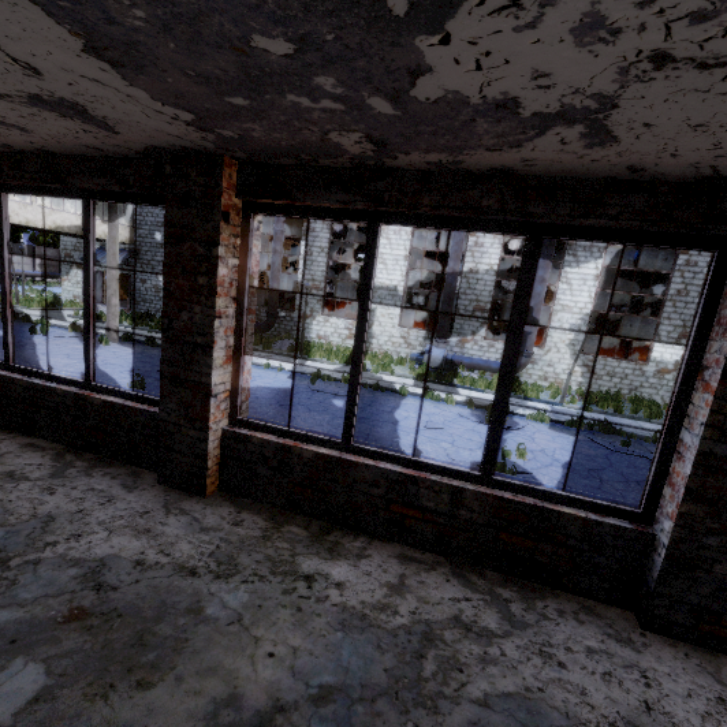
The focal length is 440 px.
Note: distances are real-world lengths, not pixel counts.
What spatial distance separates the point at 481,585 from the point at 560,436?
1054 centimetres

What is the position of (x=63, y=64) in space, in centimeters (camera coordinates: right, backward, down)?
(-162, -242, -160)

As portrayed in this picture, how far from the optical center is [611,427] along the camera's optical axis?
13.7m

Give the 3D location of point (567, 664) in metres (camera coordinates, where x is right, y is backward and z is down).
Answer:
(1.35, -2.81, 2.00)

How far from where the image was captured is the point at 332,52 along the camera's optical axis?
1963 mm

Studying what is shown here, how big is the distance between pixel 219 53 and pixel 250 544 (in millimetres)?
3376

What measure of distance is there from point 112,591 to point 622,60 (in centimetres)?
403

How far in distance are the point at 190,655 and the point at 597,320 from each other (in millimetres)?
39889

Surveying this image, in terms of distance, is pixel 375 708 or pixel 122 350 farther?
pixel 122 350

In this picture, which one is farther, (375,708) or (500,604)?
(500,604)

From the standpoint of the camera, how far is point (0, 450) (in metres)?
4.76

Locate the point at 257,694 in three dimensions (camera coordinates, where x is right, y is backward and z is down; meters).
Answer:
(-0.58, -2.29, 1.83)

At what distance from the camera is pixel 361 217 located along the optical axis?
385 centimetres

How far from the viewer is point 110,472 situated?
4593mm

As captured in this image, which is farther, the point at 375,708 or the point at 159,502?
the point at 159,502

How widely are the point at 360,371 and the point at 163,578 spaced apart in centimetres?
227

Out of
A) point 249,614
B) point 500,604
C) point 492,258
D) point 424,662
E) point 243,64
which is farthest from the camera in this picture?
point 492,258

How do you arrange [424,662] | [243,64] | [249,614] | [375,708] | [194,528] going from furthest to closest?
[194,528], [249,614], [424,662], [375,708], [243,64]

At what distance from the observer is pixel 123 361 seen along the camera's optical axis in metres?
15.2

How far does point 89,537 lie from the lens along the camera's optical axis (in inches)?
136

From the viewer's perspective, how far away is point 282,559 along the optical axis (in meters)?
3.50

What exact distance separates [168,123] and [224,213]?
0.86 m

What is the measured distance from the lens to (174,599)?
2908 millimetres
